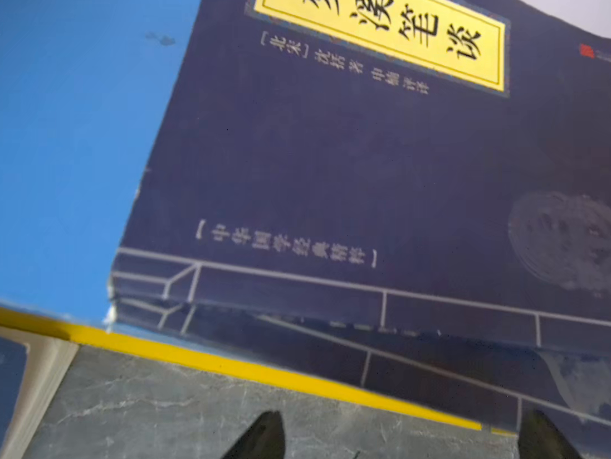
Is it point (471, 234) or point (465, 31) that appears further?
point (465, 31)

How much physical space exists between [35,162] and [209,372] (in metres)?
0.153

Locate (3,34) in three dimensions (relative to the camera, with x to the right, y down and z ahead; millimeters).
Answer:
(-95, -59, 150)

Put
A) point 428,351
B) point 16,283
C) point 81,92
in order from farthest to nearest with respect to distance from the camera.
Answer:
point 81,92 > point 16,283 > point 428,351

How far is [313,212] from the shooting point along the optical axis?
0.358ft

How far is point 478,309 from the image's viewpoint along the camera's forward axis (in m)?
0.101

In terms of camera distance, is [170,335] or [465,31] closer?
[170,335]

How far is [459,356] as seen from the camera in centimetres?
10.0

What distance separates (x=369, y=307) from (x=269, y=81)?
2.82 inches

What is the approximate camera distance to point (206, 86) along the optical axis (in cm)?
12.0

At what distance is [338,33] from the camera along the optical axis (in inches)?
5.05

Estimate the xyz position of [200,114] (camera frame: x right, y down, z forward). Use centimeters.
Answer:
(-2.8, -3.1, 11.7)

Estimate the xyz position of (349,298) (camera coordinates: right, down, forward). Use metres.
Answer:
(0.013, 0.017, 0.102)

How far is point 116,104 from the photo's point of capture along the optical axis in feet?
0.471

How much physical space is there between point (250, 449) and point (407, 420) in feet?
0.629

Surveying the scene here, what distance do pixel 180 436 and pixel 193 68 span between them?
0.638 feet

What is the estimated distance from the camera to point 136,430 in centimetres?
23.8

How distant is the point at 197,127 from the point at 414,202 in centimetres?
6.6

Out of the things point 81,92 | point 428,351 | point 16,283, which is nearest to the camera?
point 428,351

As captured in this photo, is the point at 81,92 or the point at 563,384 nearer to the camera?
the point at 563,384

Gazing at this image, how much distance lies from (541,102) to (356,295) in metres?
0.100

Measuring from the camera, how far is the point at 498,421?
95 millimetres

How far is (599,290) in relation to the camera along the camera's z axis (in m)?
0.104
